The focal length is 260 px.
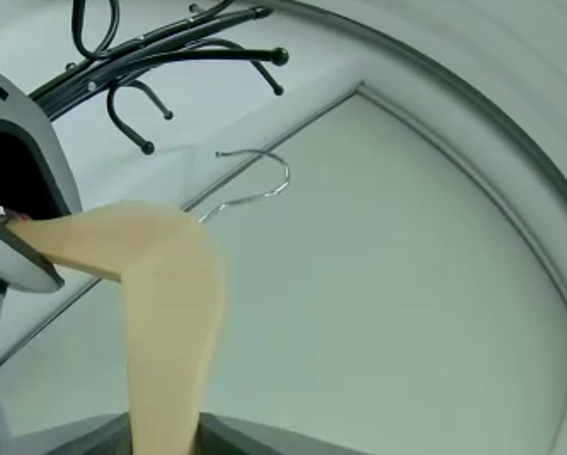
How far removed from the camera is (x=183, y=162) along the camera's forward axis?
2.081 feet

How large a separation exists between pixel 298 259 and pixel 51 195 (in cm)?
66.5

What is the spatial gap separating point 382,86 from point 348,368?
1.273 metres

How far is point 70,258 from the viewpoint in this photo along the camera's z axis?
9.3 centimetres

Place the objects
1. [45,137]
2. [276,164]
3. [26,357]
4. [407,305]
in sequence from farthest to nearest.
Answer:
[276,164]
[407,305]
[26,357]
[45,137]

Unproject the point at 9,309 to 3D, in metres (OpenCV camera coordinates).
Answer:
(-0.622, 0.163, 0.344)

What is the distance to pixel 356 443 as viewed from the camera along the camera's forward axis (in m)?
0.526

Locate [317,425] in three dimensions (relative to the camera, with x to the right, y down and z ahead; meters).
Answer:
(0.117, 0.452, 0.526)

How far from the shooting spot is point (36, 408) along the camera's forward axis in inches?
12.62

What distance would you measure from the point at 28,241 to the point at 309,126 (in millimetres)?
1093

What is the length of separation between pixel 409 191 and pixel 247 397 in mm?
902

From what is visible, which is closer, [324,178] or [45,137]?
[45,137]

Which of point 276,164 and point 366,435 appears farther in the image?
point 276,164

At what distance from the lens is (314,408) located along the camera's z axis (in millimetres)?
545

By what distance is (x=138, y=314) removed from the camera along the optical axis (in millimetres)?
88

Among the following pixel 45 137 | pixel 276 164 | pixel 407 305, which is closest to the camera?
pixel 45 137

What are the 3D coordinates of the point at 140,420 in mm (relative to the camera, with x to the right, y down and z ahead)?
(-48, 71, 66)

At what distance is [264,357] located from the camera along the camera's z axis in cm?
57.7

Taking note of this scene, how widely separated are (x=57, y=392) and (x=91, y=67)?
2.298ft

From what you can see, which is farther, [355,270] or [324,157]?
[324,157]

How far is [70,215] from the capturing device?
121 mm

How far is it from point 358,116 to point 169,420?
1.327 metres

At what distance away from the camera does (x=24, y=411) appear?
0.989 ft
